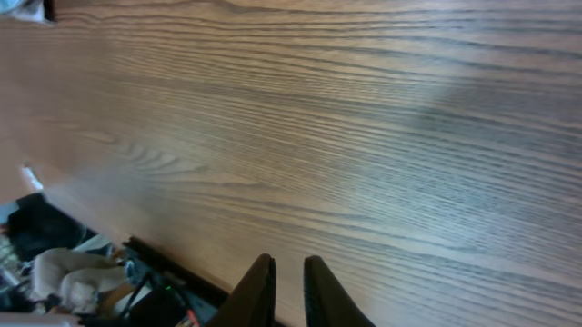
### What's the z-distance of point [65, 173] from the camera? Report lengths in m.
I'd estimate 0.593m.

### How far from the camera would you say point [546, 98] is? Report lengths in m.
I'd say 0.147m.

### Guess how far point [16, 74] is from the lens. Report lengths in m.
I'd estimate 0.516m.

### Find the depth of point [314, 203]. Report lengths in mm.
About 260mm.

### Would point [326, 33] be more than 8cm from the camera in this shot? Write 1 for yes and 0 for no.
1

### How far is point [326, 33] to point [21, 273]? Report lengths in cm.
It comes to 326.2cm.

